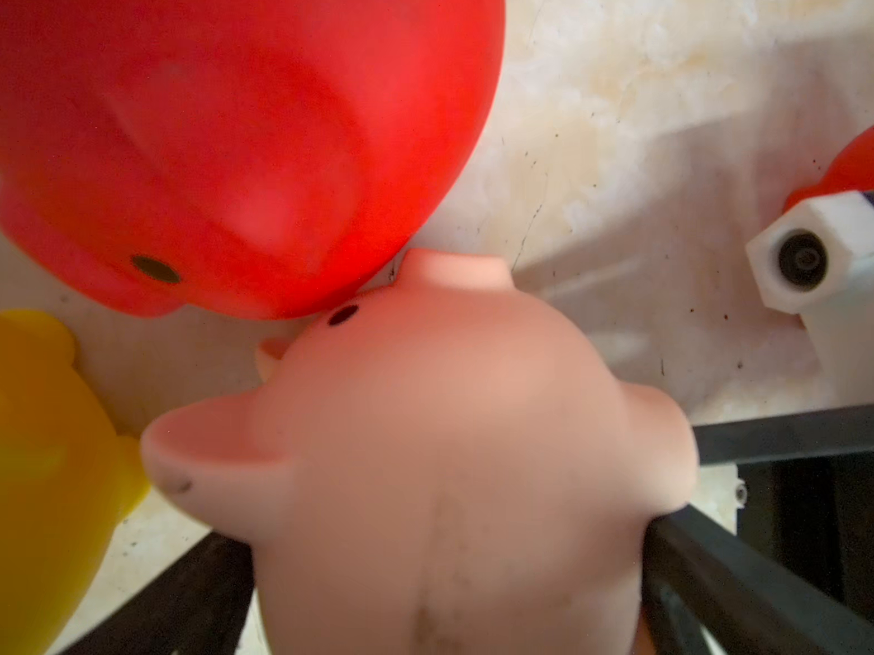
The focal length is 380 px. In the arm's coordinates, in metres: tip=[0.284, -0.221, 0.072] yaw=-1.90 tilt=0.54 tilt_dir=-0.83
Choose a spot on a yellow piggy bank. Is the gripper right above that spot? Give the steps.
Yellow piggy bank: at (21, 474)
Going straight down, the gripper lands at: (399, 445)
Offset right in the image ≈ -0.084 m
Offset up in the image ≈ 0.022 m, ignoring height (the point only appears below the landing spot because of the viewpoint)
Image right, in the arm's axes = (cos(yaw), sin(yaw)) = (cos(-1.90), sin(-1.90)) = (-0.323, -0.946)
Image up, in the arm's axes = (-sin(yaw), cos(yaw)) = (0.946, -0.323)
Move = offset right * image right + offset up * image up = -0.084 * (-0.323, -0.946) + 0.022 * (0.946, -0.323) = (0.048, 0.072) m
New position = tip + move = (0.284, -0.221) + (0.048, 0.072) = (0.332, -0.149) m
Length of the move = sqrt(0.048^2 + 0.072^2) = 0.087 m
Lined up (within 0.02 m)? 0.087 >= 0.02, so no
